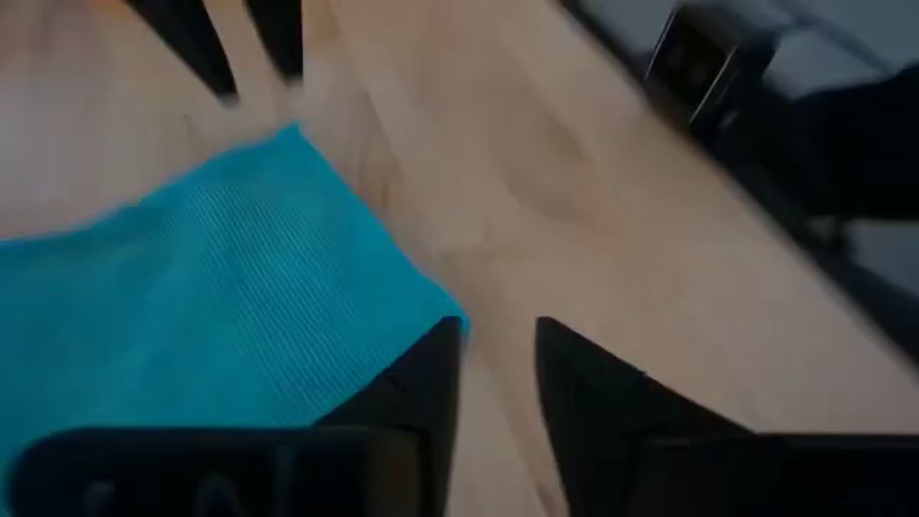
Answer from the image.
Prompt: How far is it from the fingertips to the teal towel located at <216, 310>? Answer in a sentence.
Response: That's about 14.3 centimetres.

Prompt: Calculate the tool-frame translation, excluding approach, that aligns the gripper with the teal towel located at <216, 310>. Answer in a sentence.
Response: It's 11.5 centimetres left and 3.0 centimetres down.

